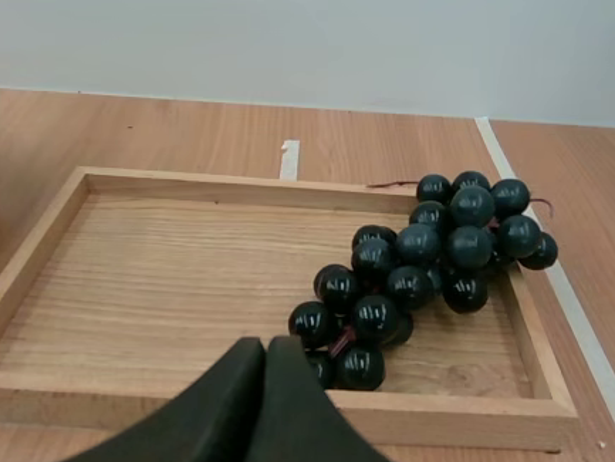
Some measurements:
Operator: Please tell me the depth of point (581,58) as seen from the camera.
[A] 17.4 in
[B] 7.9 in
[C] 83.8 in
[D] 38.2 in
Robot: [A] 17.4 in
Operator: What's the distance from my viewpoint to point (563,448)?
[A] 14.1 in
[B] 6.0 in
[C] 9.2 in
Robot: [C] 9.2 in
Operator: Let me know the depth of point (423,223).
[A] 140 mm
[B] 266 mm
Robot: [B] 266 mm
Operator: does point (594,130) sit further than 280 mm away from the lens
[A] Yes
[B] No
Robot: [A] Yes
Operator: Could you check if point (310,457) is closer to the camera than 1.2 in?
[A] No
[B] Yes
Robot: [A] No
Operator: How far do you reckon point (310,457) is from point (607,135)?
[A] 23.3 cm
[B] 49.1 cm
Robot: [B] 49.1 cm
